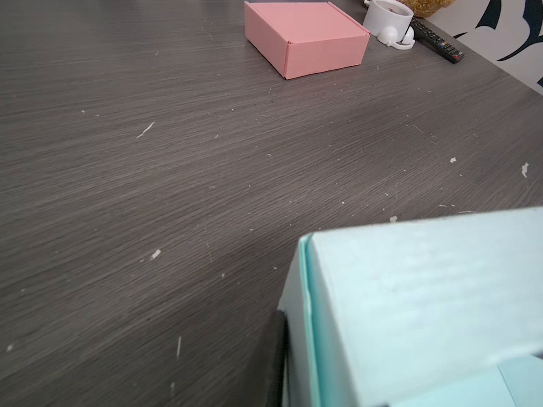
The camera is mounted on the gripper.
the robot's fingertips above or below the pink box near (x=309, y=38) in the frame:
below
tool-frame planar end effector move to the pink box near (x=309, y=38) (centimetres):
right: 1, then up: 12
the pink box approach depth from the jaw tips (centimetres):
27
